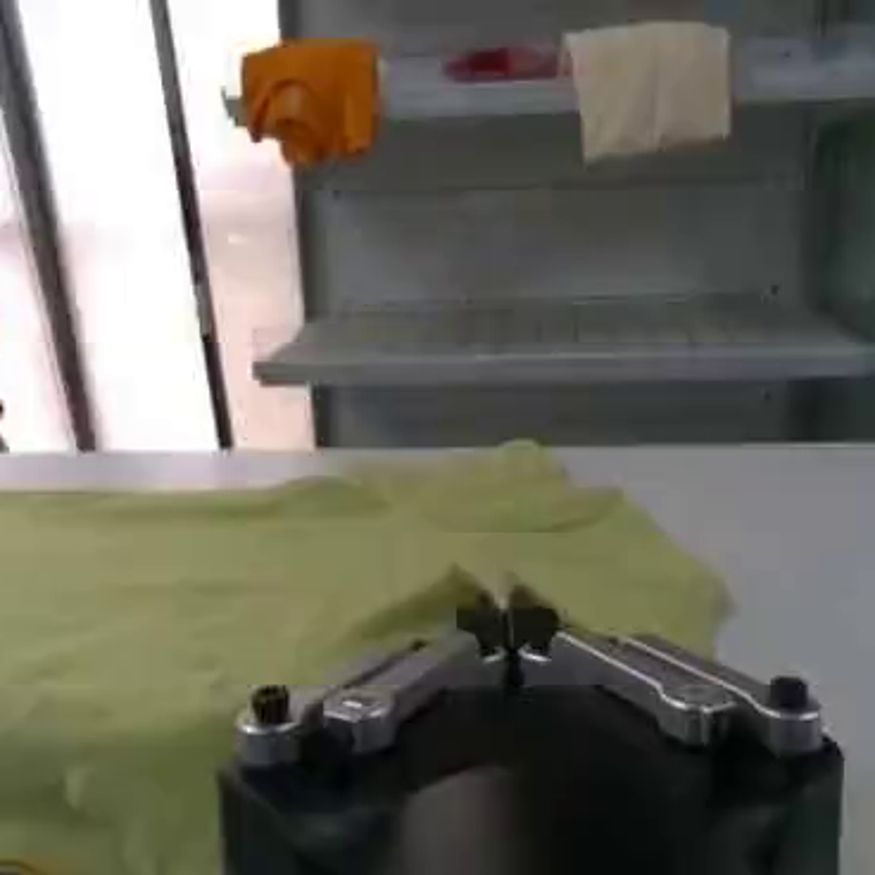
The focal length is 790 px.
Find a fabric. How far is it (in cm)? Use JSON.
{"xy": [647, 67], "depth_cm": 99.5}
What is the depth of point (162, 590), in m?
0.425
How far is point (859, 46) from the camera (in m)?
1.213
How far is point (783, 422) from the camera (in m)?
1.472
